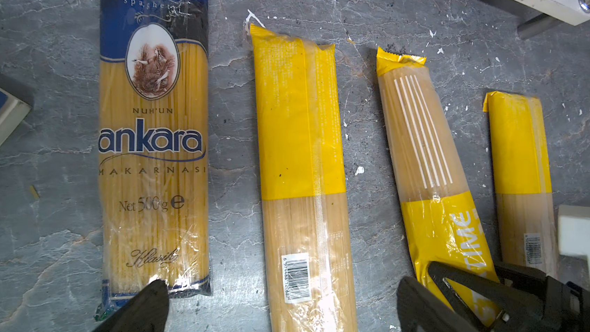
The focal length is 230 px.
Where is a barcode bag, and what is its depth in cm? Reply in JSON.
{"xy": [306, 217], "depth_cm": 21.1}
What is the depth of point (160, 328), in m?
0.09
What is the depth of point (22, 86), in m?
0.18
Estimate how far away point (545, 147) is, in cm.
32.0
